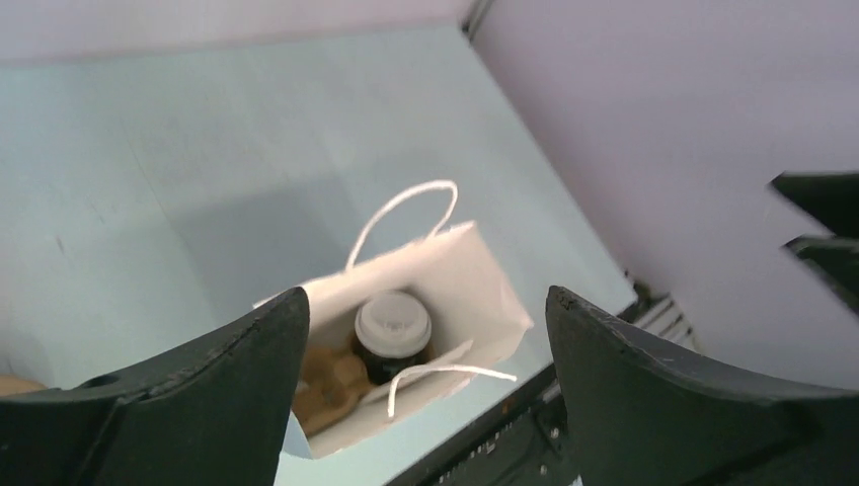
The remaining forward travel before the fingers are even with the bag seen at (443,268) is 208 mm.
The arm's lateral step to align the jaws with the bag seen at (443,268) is 15 mm right.
